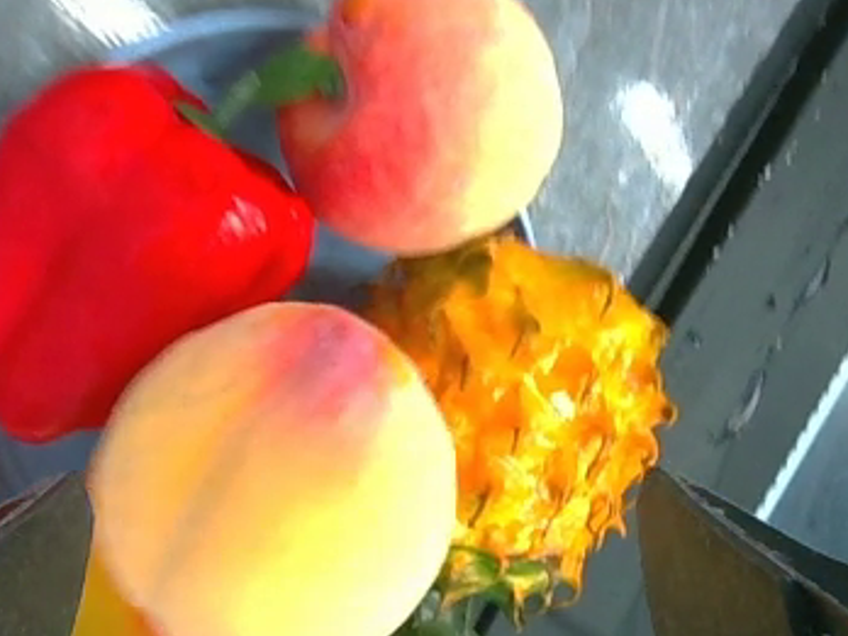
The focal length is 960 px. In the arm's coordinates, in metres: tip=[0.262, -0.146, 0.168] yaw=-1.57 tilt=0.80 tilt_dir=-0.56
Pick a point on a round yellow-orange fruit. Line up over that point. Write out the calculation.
Round yellow-orange fruit: pixel (274, 464)
Where the gripper would land: (267, 434)
Error right in the image ≈ 0.000 m
Error up in the image ≈ -0.005 m
Image right, in the arm's axes = (cos(yaw), sin(yaw)) = (cos(-1.57), sin(-1.57)) = (0.001, -1.000)
Image up, in the arm's axes = (-sin(yaw), cos(yaw)) = (1.000, 0.001)
Move = error right * image right + error up * image up = 0.000 * (0.001, -1.000) + (-0.005) * (1.000, 0.001) = (-0.005, 0.000) m
Target = tip + move = (0.262, -0.146) + (-0.005, 0.000) = (0.257, -0.146) m
Distance to move = sqrt((-0.005)^2 + 0.000^2) = 0.005 m
Lined up to begin with (within 0.02 m)? 0.005 < 0.02, so yes
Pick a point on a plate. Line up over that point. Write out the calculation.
Plate: pixel (208, 49)
Where the gripper would land: (267, 434)
Error right in the image ≈ 0.024 m (measured parallel to the ground, though from here the point appears left of the landing spot)
Error up in the image ≈ 0.081 m
Image right, in the arm's axes = (cos(yaw), sin(yaw)) = (cos(-1.57), sin(-1.57)) = (0.001, -1.000)
Image up, in the arm's axes = (-sin(yaw), cos(yaw)) = (1.000, 0.001)
Move = error right * image right + error up * image up = 0.024 * (0.001, -1.000) + 0.081 * (1.000, 0.001) = (0.081, -0.024) m
Target = tip + move = (0.262, -0.146) + (0.081, -0.024) = (0.343, -0.170) m
Distance to move = sqrt(0.081^2 + (-0.024)^2) = 0.084 m
Lined up to begin with (within 0.02 m)? 0.084 >= 0.02, so no
